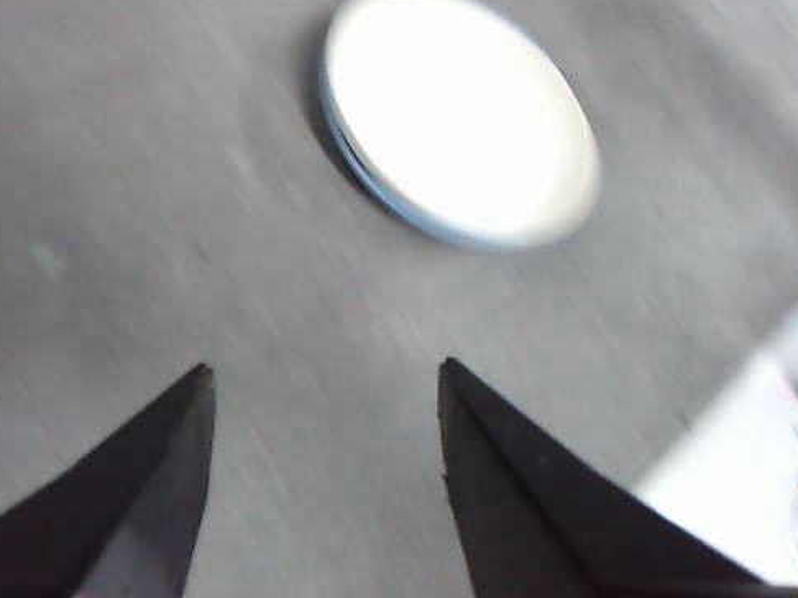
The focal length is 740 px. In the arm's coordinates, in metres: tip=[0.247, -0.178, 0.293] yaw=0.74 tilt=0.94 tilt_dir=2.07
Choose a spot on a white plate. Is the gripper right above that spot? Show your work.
White plate: pixel (462, 114)
Where the gripper would land: (155, 566)
Offset right in the image ≈ 0.181 m
Offset up in the image ≈ 0.293 m
Image right, in the arm's axes = (cos(yaw), sin(yaw)) = (cos(0.74), sin(0.74)) = (0.738, 0.674)
Image up, in the arm's axes = (-sin(yaw), cos(yaw)) = (-0.674, 0.738)
Move = offset right × image right + offset up × image up = 0.181 × (0.738, 0.674) + 0.293 × (-0.674, 0.738) = (-0.064, 0.338) m
Target = tip + move = (0.247, -0.178) + (-0.064, 0.338) = (0.183, 0.160) m
Length of the move = √((-0.064)² + 0.338²) = 0.344 m
Lined up (within 0.02 m)? 0.344 ≥ 0.02, so no
